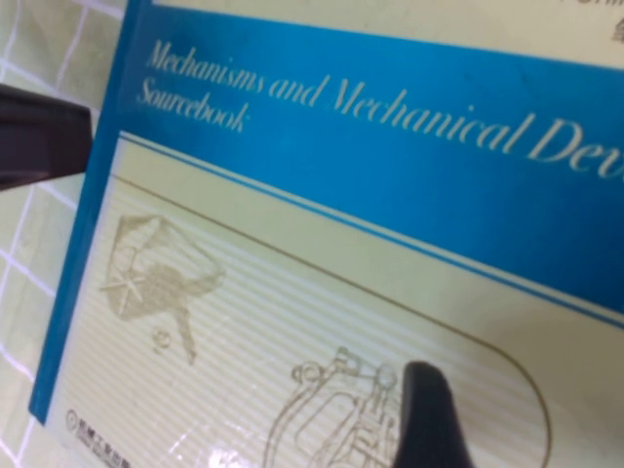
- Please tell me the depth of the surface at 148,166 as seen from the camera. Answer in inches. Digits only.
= 7.9
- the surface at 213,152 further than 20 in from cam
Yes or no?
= No
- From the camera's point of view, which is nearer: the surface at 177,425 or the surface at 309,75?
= surface at 309,75
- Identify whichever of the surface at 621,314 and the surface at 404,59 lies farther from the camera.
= surface at 404,59
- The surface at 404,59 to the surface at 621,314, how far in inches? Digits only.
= 3.1
